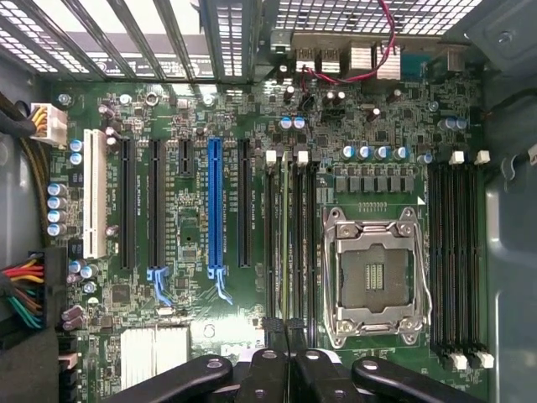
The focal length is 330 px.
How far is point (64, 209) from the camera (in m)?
0.229
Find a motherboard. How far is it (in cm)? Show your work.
Pixel: (222, 210)
Edges: (53, 240), (483, 235)
Span in pixels = √((483 - 53)² + (240 - 235)²) = 430 px
Actual span ≈ 31.6 cm
Distance = focal length × actual span / span in pixels = 330 × 31.6 / 430 = 24.3 cm
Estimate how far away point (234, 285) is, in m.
0.239
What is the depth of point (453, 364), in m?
0.234
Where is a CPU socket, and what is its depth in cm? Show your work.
Pixel: (373, 270)
Edges: (374, 221), (378, 334)
Span in pixels = √((378 - 374)² + (334 - 221)²) = 113 px
Actual span ≈ 8.3 cm
Distance = focal length × actual span / span in pixels = 330 × 8.3 / 113 = 24.2 cm
